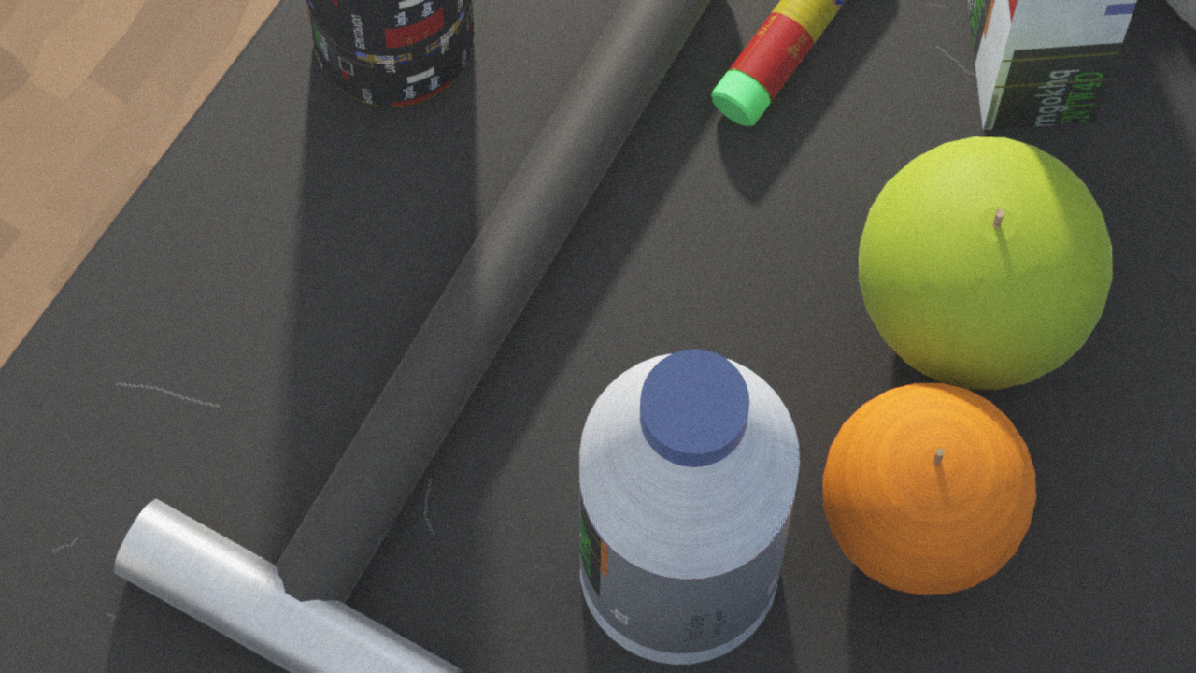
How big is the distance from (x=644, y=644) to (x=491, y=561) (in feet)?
0.196

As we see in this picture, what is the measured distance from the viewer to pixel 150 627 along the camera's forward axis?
4.063 ft

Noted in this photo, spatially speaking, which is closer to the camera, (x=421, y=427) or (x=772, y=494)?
(x=772, y=494)

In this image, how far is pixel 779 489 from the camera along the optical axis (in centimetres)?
111.8

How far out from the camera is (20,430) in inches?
49.53

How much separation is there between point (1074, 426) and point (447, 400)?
0.201m

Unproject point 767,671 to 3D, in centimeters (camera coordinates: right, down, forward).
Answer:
(5.3, 10.5, 123.5)

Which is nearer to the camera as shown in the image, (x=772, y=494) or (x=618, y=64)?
(x=772, y=494)

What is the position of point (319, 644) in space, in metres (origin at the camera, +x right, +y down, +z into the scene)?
(-0.086, 0.094, 1.210)

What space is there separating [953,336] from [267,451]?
8.76 inches

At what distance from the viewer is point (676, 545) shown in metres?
1.113

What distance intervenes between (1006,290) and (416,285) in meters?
0.197

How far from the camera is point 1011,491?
47.22 inches

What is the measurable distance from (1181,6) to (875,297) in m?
0.159

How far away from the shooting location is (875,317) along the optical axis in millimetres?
1231

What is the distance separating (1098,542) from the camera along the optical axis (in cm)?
124.8

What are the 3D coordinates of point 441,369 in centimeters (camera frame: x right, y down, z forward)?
(-4.9, 1.0, 123.8)

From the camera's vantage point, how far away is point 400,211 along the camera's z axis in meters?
1.282

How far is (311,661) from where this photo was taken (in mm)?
1211

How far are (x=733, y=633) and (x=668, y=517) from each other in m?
0.118
